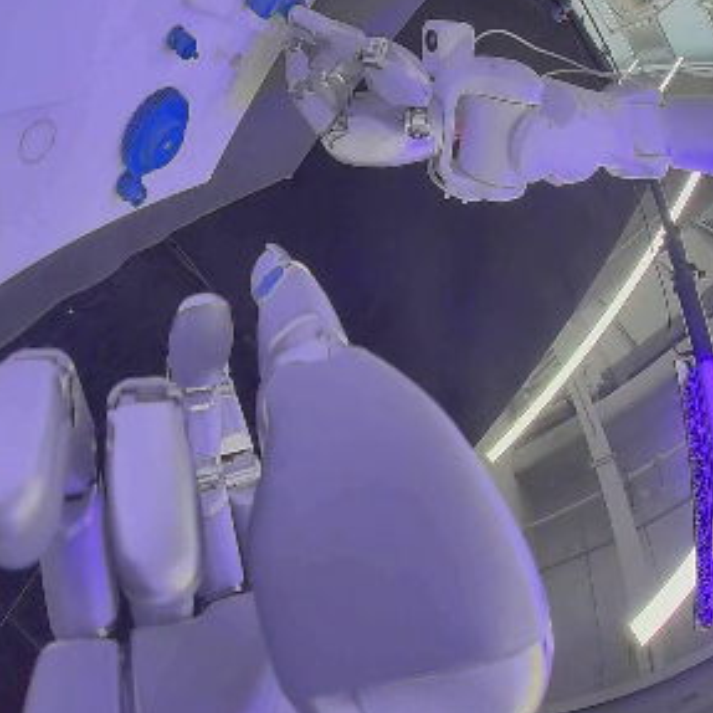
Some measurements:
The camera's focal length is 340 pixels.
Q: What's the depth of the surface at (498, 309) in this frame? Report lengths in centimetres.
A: approximately 119.0 centimetres
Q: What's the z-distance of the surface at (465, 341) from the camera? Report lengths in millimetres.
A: approximately 1204 millimetres
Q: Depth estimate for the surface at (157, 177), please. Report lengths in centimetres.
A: approximately 25.8 centimetres
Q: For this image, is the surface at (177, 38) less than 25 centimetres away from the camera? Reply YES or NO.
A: YES
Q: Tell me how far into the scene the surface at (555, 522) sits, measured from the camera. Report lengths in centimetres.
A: approximately 242.0 centimetres
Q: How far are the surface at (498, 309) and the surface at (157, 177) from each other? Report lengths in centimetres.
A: approximately 116.7 centimetres
